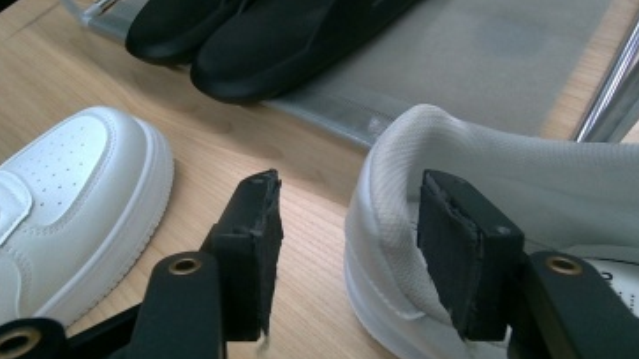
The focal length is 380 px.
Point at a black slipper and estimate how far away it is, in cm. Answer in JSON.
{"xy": [324, 9], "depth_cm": 27.3}
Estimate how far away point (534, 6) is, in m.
0.280
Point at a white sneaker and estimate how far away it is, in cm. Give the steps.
Position in the image: (55, 219)
Edges: (2, 165), (91, 305)
Apparent span = √((91 - 2)² + (305 - 165)²) = 166 px
True span ≈ 9.3 cm
Depth = focal length × true span / apparent span = 380 × 9.3 / 166 = 21.3 cm
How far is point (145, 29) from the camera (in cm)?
31.1
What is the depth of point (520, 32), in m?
0.269
